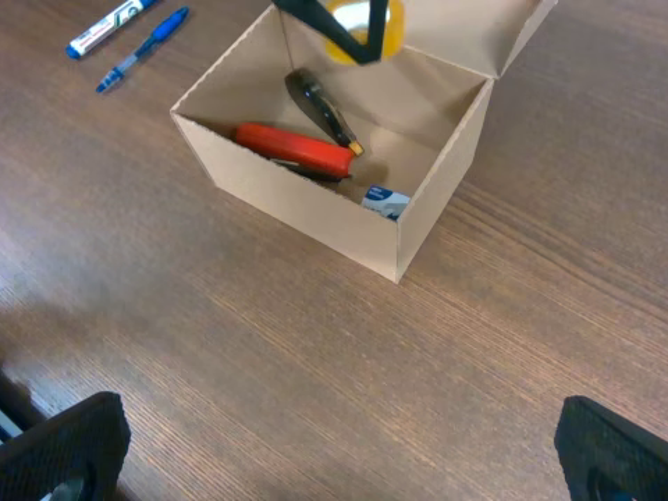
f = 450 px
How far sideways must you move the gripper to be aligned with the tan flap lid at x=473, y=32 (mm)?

right by 97 millimeters

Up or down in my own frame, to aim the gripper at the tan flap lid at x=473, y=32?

up

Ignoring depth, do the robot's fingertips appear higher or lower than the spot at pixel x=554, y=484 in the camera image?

higher

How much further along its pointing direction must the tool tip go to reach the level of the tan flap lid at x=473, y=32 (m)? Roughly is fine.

approximately 0.31 meters

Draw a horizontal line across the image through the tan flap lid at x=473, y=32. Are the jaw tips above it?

no

